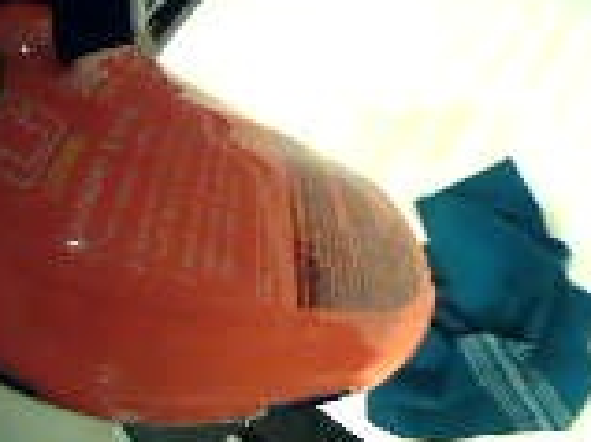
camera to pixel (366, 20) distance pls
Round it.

about 50 centimetres

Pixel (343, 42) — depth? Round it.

about 52 centimetres

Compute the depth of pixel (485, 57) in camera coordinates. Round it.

about 36 centimetres

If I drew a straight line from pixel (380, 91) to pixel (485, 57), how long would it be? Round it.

about 19 centimetres

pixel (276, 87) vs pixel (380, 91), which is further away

pixel (276, 87)

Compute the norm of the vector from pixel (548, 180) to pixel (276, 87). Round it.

about 53 centimetres

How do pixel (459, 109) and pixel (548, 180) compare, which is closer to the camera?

pixel (548, 180)

